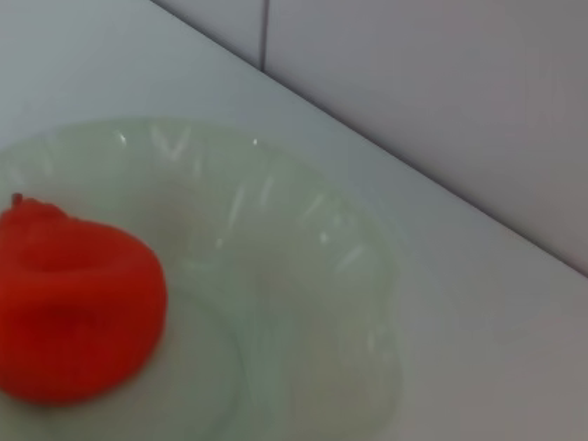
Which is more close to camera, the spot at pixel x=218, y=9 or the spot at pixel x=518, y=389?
the spot at pixel x=518, y=389

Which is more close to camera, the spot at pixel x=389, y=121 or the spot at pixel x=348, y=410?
the spot at pixel x=348, y=410

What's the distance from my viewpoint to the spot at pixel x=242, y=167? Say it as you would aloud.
forty-one centimetres

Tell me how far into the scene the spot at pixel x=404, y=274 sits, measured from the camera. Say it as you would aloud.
forty-three centimetres

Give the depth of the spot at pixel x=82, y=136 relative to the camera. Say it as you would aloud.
forty centimetres

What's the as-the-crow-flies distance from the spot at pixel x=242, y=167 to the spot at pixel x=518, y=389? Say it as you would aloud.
sixteen centimetres

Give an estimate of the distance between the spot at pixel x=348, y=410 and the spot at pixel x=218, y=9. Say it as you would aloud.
twenty-seven centimetres

